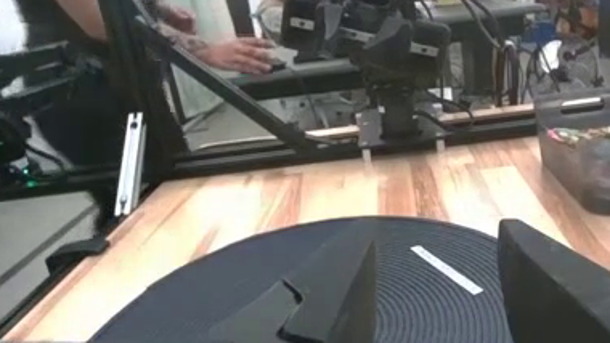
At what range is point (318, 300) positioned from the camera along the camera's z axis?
0.07m

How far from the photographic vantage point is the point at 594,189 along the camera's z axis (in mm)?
471

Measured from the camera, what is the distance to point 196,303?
47.2 cm

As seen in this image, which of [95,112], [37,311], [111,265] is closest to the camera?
[37,311]

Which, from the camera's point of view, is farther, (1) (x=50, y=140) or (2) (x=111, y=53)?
(1) (x=50, y=140)

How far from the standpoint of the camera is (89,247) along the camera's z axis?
614 millimetres

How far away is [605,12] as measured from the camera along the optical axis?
414.1cm

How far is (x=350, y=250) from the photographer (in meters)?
0.09

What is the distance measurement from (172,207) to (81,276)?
16.0 centimetres

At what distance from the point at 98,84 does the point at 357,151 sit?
1.310 ft

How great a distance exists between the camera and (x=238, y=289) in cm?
48.0

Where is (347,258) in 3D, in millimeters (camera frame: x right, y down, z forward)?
(7, 14, 84)

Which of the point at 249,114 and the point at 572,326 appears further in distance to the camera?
the point at 249,114

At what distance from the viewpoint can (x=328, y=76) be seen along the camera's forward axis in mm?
1156

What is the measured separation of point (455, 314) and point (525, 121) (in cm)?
45.8

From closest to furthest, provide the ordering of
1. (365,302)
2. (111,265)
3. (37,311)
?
(365,302), (37,311), (111,265)

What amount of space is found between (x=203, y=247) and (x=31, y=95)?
42.3cm

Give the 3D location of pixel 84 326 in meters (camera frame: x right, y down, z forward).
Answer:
(-0.183, 0.130, 0.481)

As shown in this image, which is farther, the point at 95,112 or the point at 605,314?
the point at 95,112

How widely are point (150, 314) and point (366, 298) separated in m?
0.42

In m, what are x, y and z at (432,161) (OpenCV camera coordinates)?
(0.175, -0.014, 0.697)

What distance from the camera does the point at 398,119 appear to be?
746mm

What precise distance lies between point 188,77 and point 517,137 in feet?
1.57
